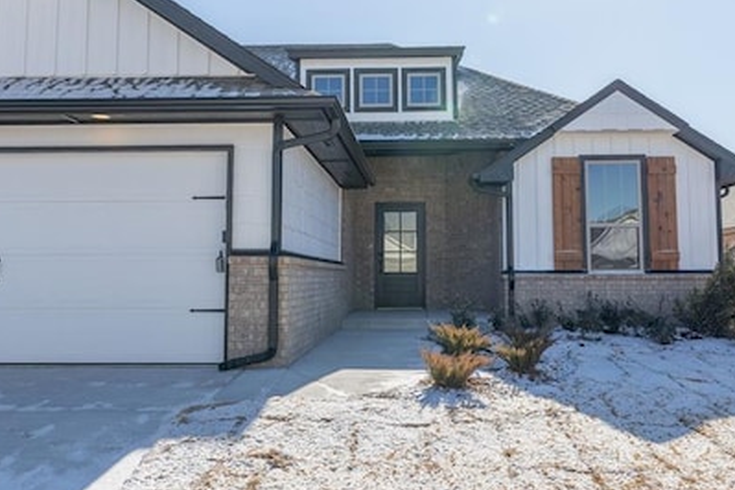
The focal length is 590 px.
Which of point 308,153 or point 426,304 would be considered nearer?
point 308,153

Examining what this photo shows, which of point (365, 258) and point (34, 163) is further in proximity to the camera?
point (365, 258)

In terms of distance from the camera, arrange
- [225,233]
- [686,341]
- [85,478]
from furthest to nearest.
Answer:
1. [686,341]
2. [225,233]
3. [85,478]

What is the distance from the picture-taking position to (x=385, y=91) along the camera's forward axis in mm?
11667

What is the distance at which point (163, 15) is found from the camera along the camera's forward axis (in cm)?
689

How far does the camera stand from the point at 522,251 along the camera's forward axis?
9.10 m

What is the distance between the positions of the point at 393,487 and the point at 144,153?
15.6ft

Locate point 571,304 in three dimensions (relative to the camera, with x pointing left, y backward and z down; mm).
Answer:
(-3167, -8926, 911)

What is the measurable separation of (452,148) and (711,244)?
178 inches

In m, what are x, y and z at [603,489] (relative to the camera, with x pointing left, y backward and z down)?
(-1.28, -3.17, 1.31)

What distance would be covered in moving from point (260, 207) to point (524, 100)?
765cm

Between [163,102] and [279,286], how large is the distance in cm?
220

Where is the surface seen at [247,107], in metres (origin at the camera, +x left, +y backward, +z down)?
(1.21, -5.99, -1.41)

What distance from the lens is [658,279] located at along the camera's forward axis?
8825 millimetres

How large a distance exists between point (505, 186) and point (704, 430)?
5538 millimetres

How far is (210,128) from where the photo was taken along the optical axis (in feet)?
21.1

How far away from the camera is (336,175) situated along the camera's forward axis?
9.91 meters

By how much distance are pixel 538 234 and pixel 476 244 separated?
2.06 meters

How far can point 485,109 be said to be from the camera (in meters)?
11.6

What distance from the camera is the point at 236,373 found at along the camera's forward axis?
5990 millimetres

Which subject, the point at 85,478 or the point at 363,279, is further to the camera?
the point at 363,279

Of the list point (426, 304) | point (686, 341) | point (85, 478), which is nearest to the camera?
point (85, 478)

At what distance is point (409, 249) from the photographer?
1138 centimetres
